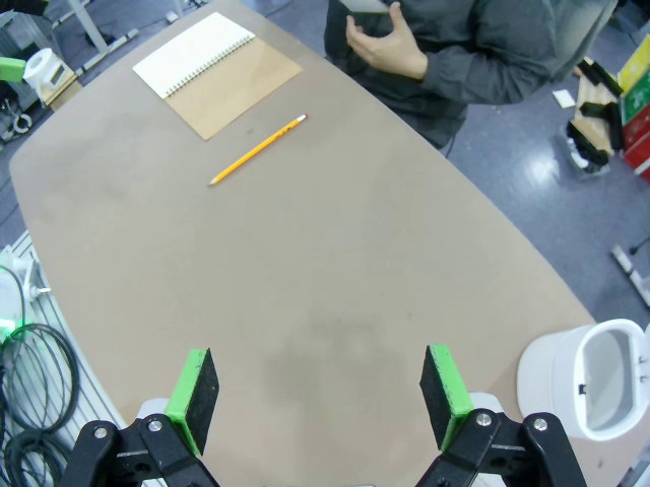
Which has more distance from the camera: pixel <582, 145> or pixel <397, 466>?
Answer: pixel <582, 145>
What's the distance between pixel <397, 466> and pixel <55, 82>? Report lengths in cm. Leave out the unit.
Answer: 197.1
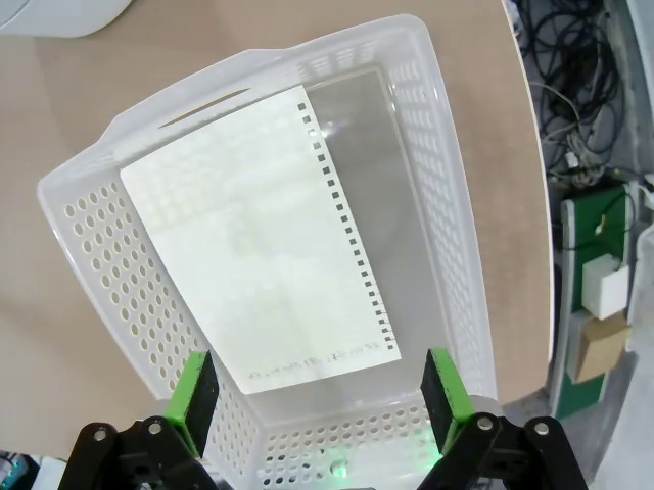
Which has more distance from the camera: pixel <525, 190> or pixel <560, 110>?
Answer: pixel <560, 110>
What's the distance between pixel <310, 242> and pixel <525, 190>? Report lengths in cm. Leave out the unit.
Answer: 15.4
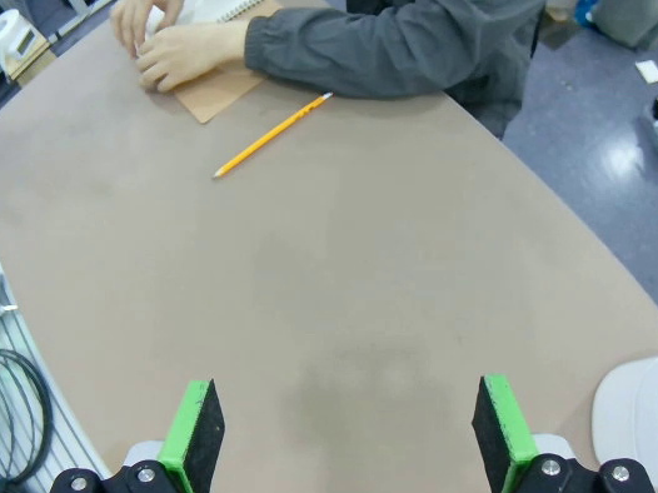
Which has more distance from the camera: pixel <34, 89> or pixel <606, 479>?
Answer: pixel <34, 89>
What's the distance between pixel <511, 197> and pixel <606, 479>? Report lengths in cm. Leave out the unit.
Answer: 45.2
